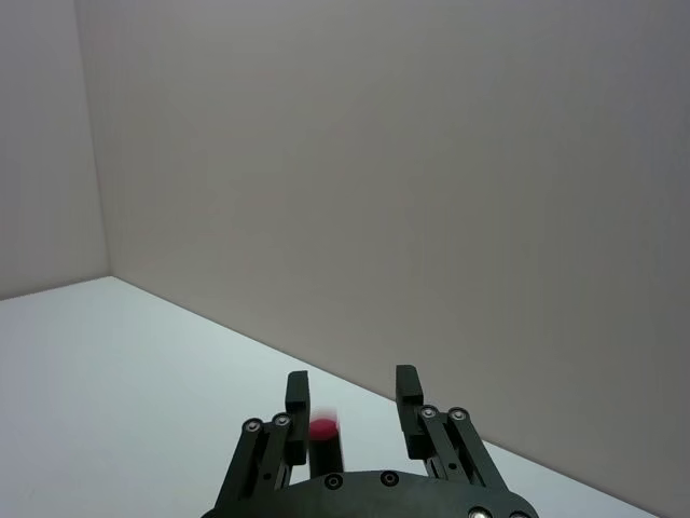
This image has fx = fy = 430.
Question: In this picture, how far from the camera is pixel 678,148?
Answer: about 11.5 inches

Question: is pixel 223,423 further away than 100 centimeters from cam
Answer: nope

